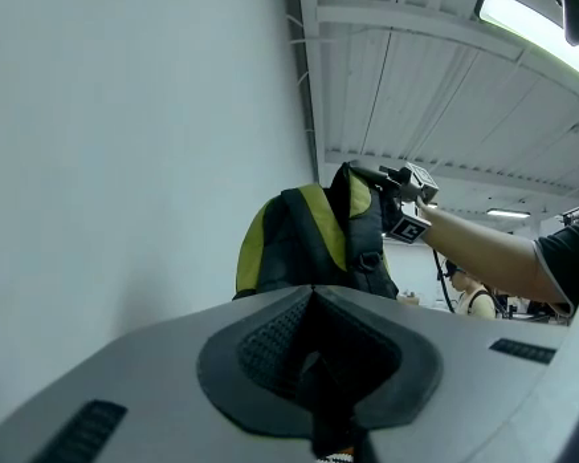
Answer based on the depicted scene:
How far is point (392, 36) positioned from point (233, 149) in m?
1.432

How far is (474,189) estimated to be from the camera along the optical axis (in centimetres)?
266.0

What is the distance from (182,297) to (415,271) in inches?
255.24

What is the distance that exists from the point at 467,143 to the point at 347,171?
2.637m

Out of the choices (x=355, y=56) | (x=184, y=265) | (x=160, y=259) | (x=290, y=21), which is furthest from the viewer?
(x=355, y=56)

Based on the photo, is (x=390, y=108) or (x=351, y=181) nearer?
(x=351, y=181)

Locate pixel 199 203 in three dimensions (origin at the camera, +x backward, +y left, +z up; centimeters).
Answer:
(-56.6, 26.4, 7.4)

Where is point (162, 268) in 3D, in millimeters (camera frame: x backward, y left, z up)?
(-458, 305, -98)

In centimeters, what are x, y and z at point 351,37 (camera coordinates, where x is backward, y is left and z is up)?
(-98.9, -42.8, 140.3)

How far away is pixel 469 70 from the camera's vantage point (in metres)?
0.884

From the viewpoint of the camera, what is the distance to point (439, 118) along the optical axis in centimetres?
150.8

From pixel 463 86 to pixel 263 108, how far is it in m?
1.768

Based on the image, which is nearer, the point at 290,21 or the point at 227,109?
the point at 227,109

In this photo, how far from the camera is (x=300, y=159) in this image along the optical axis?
1.975 metres

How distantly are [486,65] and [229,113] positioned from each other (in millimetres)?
1957

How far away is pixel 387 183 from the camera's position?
0.336 metres

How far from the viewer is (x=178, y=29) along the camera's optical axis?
290mm

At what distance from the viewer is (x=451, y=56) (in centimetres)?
84.6

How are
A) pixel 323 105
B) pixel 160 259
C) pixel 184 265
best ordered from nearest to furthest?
pixel 160 259, pixel 184 265, pixel 323 105

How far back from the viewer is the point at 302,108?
1.702 meters

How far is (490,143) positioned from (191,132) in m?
3.013

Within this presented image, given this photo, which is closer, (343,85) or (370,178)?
(370,178)

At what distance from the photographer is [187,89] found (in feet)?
1.310
